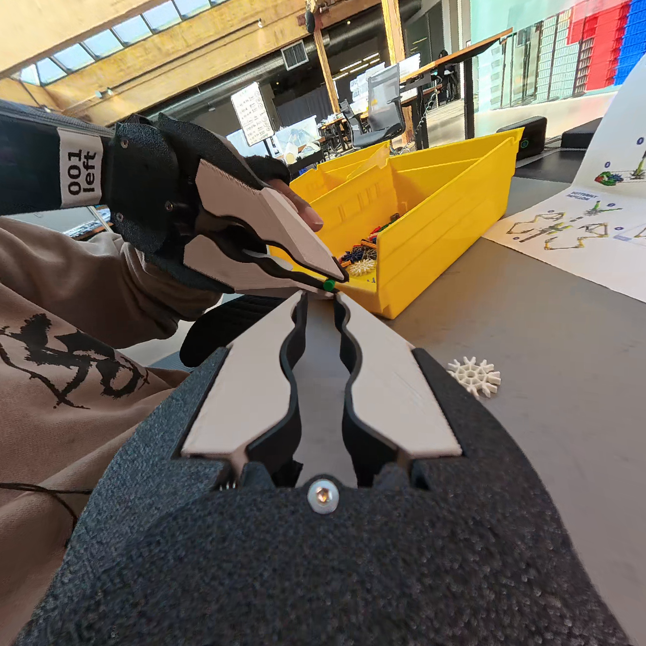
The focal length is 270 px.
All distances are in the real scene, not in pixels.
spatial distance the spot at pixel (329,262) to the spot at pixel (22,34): 575.6cm
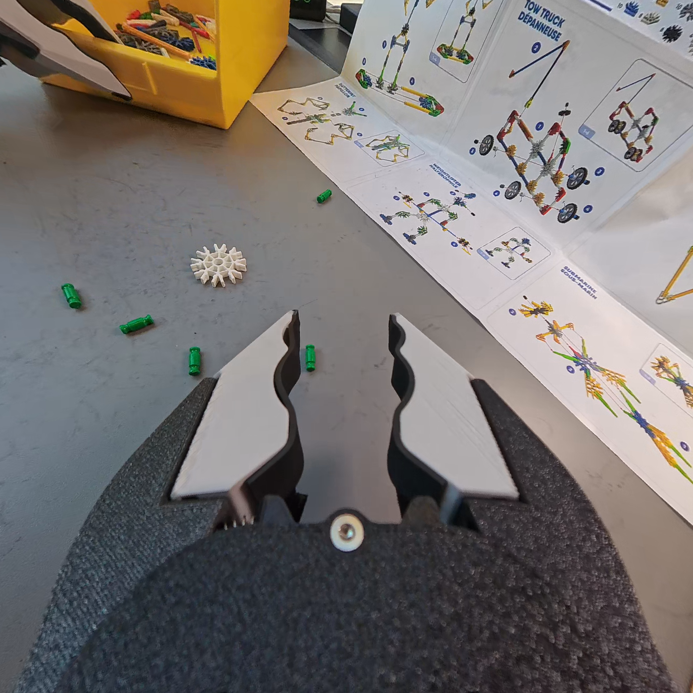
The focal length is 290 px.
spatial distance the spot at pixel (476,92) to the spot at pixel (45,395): 43.5cm
